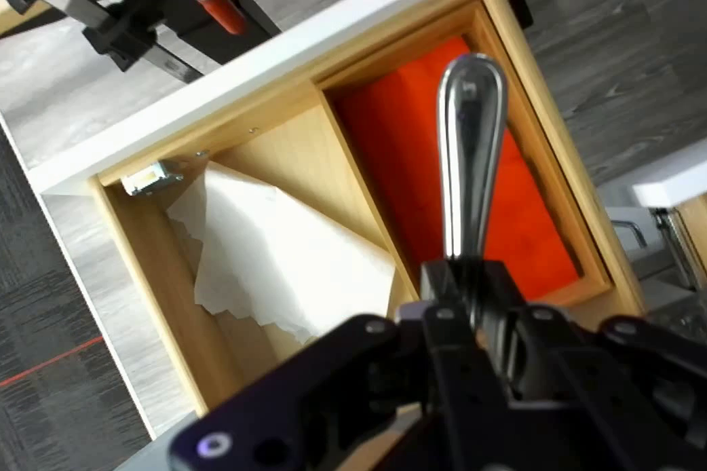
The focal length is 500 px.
When the red-floored box and the knife are compared by distance to the camera, the closer is the knife.
The real width of the knife is roughly 1.9 centimeters.
From one end to the other, the knife is roughly 6.4 centimeters.
